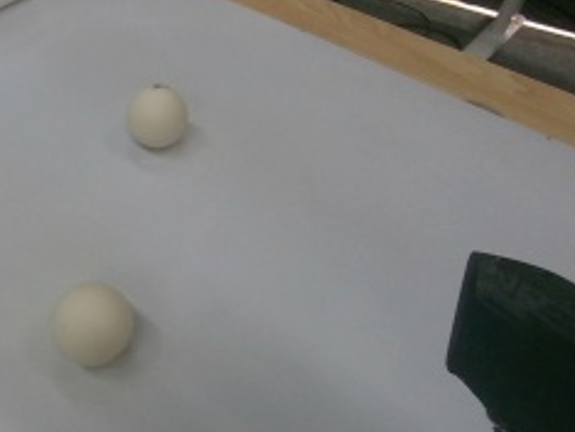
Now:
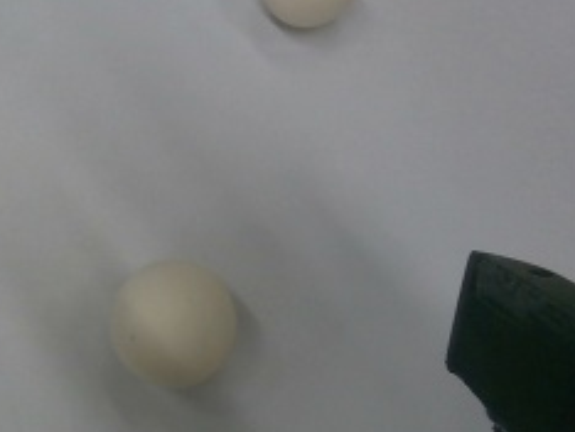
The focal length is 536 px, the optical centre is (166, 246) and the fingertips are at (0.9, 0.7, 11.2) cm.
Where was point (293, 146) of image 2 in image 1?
[168, 216]
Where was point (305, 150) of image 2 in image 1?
[177, 217]
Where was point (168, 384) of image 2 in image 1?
[91, 361]
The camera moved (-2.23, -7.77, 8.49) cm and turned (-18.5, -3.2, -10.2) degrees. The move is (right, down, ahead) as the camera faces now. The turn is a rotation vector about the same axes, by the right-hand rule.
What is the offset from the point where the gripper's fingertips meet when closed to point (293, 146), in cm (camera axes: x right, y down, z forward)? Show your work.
Same point in image 1: (168, 216)
Lens distortion: small
Without the rotation = (168, 216) rotated by (18.5, 3.2, 10.2) degrees = (221, 37)
Disparity in y = 37 - 146 = -109 px
Pixels from centre = 37 - 246 = -209 px
Depth = (focal length · move down - pixels from centre · move ahead) / disparity = (536 · (-7.77) - (-209) · 8.49) / (-109) = (-4164.72 - (-1774.41)) / (-109) = -2390.31 / (-109) = 21.9 cm
Right of the camera = (x - centre x) · depth / focal length = (293 - 166) · 21.9 / 536 = 5.2 cm
Down from the camera = (y - centre y) · depth / focal length = (146 - 246) · 21.9 / 536 = -4.1 cm
From the fingertips = (right, down, depth) - fingertips = (5.2, -4.1, 21.9) - (0.9, 0.7, 11.2) = (4.3, -4.8, 10.7) cm
Between the fingers? no
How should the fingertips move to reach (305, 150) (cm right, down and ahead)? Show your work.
Same point in image 1: (177, 217)
Lens distortion: small
Without the rotation = (177, 217) rotated by (18.5, 3.2, 10.2) degrees = (231, 40)
Disparity in y = 40 - 150 = -110 px
Pixels from centre = 40 - 246 = -206 px
Depth = (focal length · move down - pixels from centre · move ahead) / disparity = (536 · (-7.77) - (-206) · 8.49) / (-110) = (-4164.72 - (-1748.94)) / (-110) = -2415.78 / (-110) = 22.0 cm
Right of the camera = (x - centre x) · depth / focal length = (305 - 166) · 22.0 / 536 = 5.7 cm
Down from the camera = (y - centre y) · depth / focal length = (150 - 246) · 22.0 / 536 = -3.9 cm
From the fingertips = (right, down, depth) - fingertips = (5.7, -3.9, 22.0) - (0.9, 0.7, 11.2) = (4.8, -4.6, 10.8) cm
Between the fingers? no
